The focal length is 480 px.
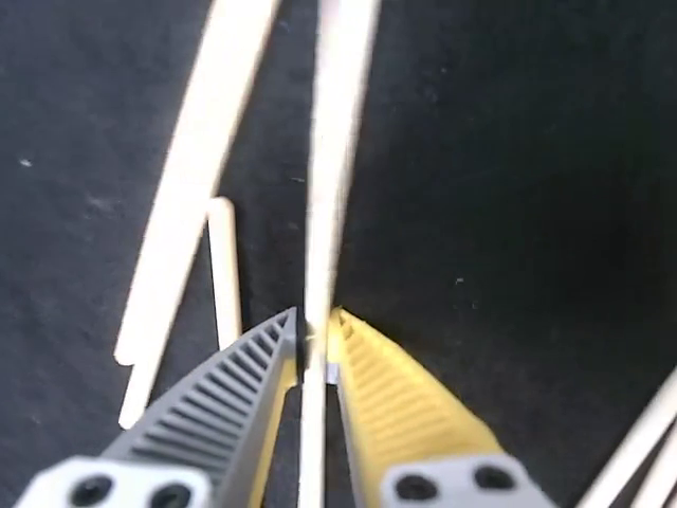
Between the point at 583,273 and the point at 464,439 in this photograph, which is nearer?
the point at 464,439

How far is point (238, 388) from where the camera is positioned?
0.324ft

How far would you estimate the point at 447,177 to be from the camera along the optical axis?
11.3cm

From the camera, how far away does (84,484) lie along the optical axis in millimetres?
72

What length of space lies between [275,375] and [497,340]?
6.2cm

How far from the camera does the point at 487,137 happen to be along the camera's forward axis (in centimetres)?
10.9

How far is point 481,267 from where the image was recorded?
4.78 inches

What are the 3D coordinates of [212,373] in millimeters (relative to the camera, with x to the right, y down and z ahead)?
(-25, 27, 103)

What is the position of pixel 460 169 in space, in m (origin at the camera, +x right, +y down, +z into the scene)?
(0.031, -0.018, 0.112)

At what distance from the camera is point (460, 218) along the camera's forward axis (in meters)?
0.117

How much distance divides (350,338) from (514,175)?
0.182 ft

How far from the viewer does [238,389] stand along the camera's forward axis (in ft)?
0.323

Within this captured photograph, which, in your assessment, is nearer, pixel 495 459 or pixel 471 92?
pixel 495 459

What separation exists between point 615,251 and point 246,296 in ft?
0.316

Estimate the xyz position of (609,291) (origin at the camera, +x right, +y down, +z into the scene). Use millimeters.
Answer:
(71, 11, 122)

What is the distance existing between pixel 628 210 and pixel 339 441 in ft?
0.352

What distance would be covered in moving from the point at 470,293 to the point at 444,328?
1.2 centimetres

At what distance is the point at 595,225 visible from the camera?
0.115 metres

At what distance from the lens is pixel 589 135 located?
4.21 inches

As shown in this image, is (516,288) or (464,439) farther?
(516,288)

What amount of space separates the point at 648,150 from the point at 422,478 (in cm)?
8.7
